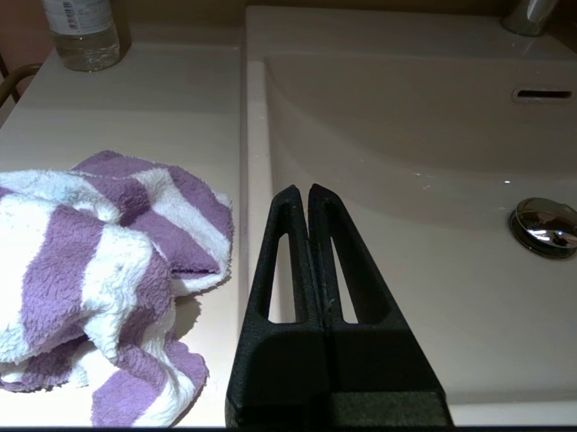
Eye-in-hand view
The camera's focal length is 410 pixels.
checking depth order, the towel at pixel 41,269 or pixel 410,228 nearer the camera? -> The towel at pixel 41,269 is closer.
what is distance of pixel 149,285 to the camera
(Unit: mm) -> Somewhere near 186 millimeters.
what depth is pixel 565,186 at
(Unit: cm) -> Pixel 565,186 sits about 44.8 centimeters away.
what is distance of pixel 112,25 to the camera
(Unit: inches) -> I'd estimate 17.1 inches.
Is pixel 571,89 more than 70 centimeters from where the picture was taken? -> No
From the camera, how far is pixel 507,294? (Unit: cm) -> About 34.4 centimeters.
